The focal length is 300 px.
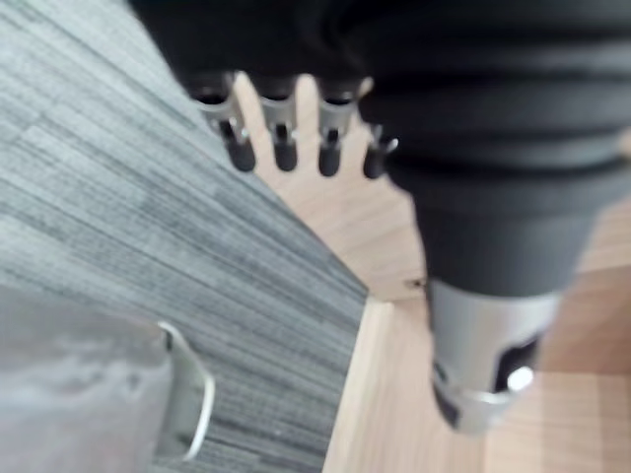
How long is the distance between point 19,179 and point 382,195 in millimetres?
420

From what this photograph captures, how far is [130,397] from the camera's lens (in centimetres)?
12.0

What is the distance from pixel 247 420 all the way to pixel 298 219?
329 mm

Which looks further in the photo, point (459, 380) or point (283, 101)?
point (283, 101)

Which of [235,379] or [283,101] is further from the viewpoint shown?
[235,379]

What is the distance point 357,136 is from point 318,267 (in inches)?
11.09

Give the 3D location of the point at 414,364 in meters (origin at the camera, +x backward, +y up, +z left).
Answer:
(-0.545, -0.225, -0.170)

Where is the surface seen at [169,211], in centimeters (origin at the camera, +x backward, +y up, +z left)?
(-42.3, 4.4, 21.8)

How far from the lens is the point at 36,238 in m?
0.33

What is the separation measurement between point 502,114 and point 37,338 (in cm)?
14.8

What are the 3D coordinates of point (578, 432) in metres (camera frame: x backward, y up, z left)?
(-0.508, -0.334, -0.449)

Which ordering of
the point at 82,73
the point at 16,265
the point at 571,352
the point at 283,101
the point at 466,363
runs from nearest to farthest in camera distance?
the point at 466,363 < the point at 283,101 < the point at 16,265 < the point at 82,73 < the point at 571,352

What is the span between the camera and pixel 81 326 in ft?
0.39

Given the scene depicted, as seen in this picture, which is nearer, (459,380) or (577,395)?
(459,380)

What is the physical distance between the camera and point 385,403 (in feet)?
1.61

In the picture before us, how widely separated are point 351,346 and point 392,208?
296 millimetres

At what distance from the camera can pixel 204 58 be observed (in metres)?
0.07

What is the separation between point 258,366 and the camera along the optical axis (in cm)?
44.0

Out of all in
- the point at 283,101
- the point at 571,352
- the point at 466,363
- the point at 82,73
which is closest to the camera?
the point at 466,363

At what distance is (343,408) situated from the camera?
0.50 m

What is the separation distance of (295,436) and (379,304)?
26.0 cm

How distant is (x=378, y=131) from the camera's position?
9.0cm

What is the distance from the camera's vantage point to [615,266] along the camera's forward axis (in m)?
0.29
